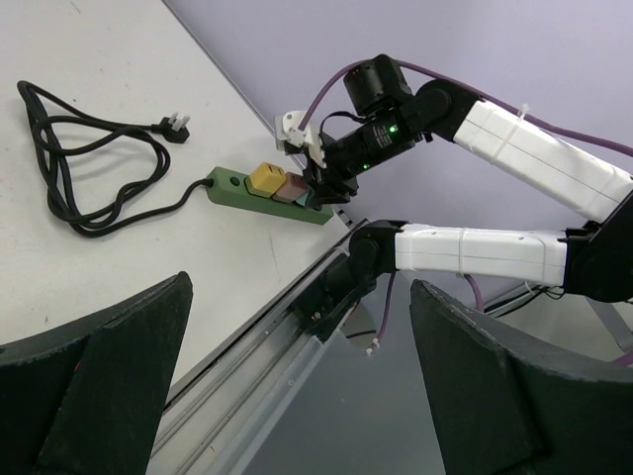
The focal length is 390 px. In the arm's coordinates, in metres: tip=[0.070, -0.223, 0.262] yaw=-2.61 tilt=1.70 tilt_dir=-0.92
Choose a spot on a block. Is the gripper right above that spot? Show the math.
Block: at (295, 187)
Spot straight below the gripper: (66, 463)
Gap right in the image ≈ 0.120 m
Gap up in the image ≈ 0.392 m
Image right, in the arm's axes = (cos(yaw), sin(yaw)) = (cos(-2.61), sin(-2.61)) = (-0.862, -0.507)
Image up, in the arm's axes = (-sin(yaw), cos(yaw)) = (0.507, -0.862)
Move = gap right * image right + gap up * image up = 0.120 * (-0.862, -0.507) + 0.392 * (0.507, -0.862) = (0.095, -0.399) m
Target = tip + move = (0.070, -0.223) + (0.095, -0.399) = (0.165, -0.622) m
Distance to move = sqrt(0.095^2 + (-0.399)^2) = 0.410 m
Lined up (within 0.02 m)? 0.410 >= 0.02, so no
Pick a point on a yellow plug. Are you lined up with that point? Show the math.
Yellow plug: at (267, 178)
Spot straight below the gripper: (66, 463)
Gap right in the image ≈ 0.072 m
Gap up in the image ≈ 0.366 m
Image right, in the arm's axes = (cos(yaw), sin(yaw)) = (cos(-2.61), sin(-2.61)) = (-0.862, -0.507)
Image up, in the arm's axes = (-sin(yaw), cos(yaw)) = (0.507, -0.862)
Move = gap right * image right + gap up * image up = 0.072 * (-0.862, -0.507) + 0.366 * (0.507, -0.862) = (0.123, -0.352) m
Target = tip + move = (0.070, -0.223) + (0.123, -0.352) = (0.193, -0.575) m
Distance to move = sqrt(0.123^2 + (-0.352)^2) = 0.373 m
Lined up (within 0.02 m)? 0.373 >= 0.02, so no
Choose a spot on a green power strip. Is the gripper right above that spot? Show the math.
Green power strip: at (229, 192)
Spot straight below the gripper: (66, 463)
Gap right in the image ≈ 0.041 m
Gap up in the image ≈ 0.346 m
Image right, in the arm's axes = (cos(yaw), sin(yaw)) = (cos(-2.61), sin(-2.61)) = (-0.862, -0.507)
Image up, in the arm's axes = (-sin(yaw), cos(yaw)) = (0.507, -0.862)
Move = gap right * image right + gap up * image up = 0.041 * (-0.862, -0.507) + 0.346 * (0.507, -0.862) = (0.140, -0.319) m
Target = tip + move = (0.070, -0.223) + (0.140, -0.319) = (0.210, -0.542) m
Distance to move = sqrt(0.140^2 + (-0.319)^2) = 0.348 m
Lined up (within 0.02 m)? 0.348 >= 0.02, so no
